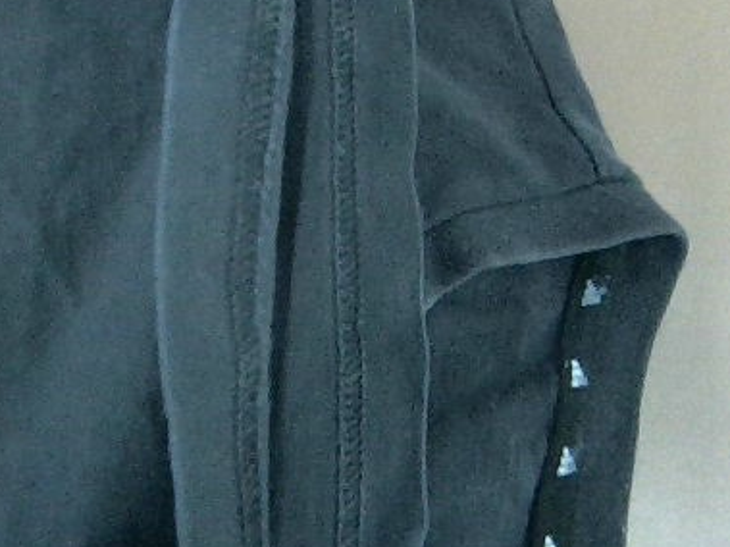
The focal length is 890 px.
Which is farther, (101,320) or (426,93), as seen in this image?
(426,93)

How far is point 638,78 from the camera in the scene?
27.9cm

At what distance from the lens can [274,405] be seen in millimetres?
180

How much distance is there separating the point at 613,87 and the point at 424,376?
0.420 ft

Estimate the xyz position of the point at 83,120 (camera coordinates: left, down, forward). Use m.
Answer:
(0.063, -0.035, 0.195)

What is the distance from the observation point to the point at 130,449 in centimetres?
17.6

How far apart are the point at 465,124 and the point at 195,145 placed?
73 mm

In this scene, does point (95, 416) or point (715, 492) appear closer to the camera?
point (95, 416)

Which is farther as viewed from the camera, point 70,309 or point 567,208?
point 567,208

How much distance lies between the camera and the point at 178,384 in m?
0.17

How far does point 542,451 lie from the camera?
0.23m

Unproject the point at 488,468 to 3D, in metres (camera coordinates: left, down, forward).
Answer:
(-0.029, 0.047, 0.219)

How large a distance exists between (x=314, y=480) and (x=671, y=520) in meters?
0.11

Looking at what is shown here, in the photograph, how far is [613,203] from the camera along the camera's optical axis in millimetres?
229

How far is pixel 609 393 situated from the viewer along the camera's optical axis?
0.23 metres

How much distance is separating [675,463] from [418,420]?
91 millimetres

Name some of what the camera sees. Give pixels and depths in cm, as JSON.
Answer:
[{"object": "doubled hem", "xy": [268, 282], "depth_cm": 18.4}]

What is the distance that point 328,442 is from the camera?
0.591 feet
